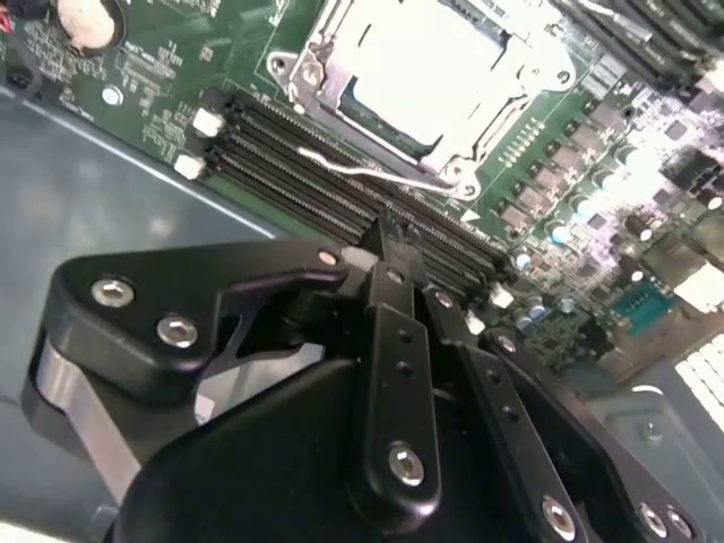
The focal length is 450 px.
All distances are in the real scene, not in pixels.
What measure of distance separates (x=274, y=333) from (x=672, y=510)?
0.087 meters

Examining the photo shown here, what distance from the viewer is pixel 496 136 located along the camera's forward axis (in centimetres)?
17.9

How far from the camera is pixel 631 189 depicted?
7.65 inches

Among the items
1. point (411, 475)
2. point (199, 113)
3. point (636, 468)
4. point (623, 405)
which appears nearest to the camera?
point (411, 475)

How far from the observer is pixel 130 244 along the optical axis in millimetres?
208

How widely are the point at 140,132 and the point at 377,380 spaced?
0.545 ft

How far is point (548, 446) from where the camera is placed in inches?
3.81

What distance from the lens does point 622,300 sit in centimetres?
22.5

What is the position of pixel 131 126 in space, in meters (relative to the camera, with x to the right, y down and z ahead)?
(-0.096, -0.060, 0.187)

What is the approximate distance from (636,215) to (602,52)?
0.245 ft

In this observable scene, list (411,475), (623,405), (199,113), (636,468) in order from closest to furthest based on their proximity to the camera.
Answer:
1. (411,475)
2. (636,468)
3. (199,113)
4. (623,405)

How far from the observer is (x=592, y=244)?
210mm

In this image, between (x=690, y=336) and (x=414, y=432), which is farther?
(x=690, y=336)

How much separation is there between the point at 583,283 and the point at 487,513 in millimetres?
180

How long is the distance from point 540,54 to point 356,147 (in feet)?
0.254

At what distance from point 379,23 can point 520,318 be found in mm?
151

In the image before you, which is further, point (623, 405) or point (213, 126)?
point (623, 405)

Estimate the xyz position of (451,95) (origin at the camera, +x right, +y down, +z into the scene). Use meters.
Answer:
(0.035, -0.066, 0.170)

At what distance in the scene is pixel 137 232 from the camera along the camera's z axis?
20.4 cm

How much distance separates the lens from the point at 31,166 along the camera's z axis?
190mm

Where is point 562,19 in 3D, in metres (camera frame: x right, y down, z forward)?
(0.073, -0.090, 0.160)

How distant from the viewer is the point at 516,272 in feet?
0.680

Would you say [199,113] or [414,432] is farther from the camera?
[199,113]
